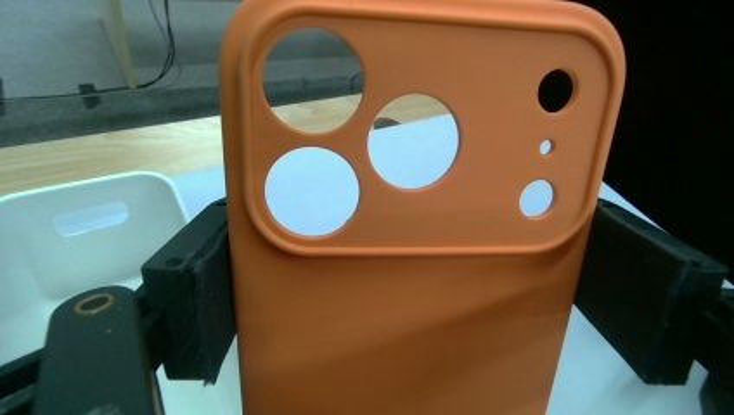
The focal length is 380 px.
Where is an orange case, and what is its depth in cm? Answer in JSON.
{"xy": [404, 310], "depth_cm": 8.2}
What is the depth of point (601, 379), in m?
0.341
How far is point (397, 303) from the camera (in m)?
0.082
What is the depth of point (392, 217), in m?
0.075
